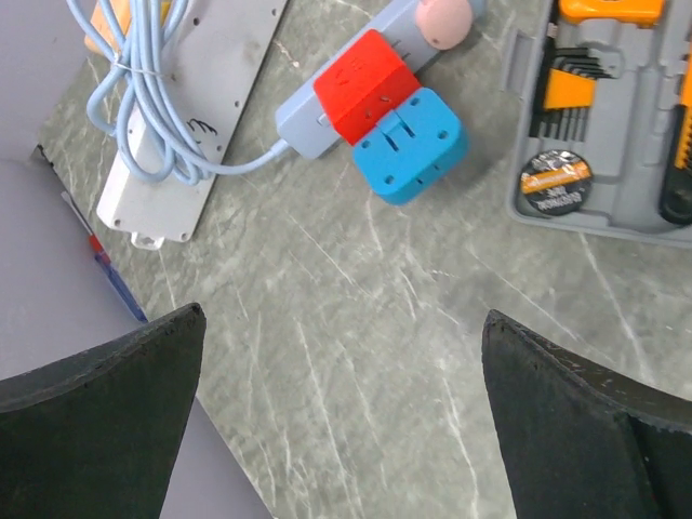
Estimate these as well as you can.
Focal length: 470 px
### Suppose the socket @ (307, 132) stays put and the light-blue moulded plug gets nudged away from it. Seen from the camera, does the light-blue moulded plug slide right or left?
right

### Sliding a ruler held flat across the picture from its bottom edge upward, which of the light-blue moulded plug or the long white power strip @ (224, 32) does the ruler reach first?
the light-blue moulded plug

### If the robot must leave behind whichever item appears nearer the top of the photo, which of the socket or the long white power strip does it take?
the socket

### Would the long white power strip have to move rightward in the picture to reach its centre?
yes

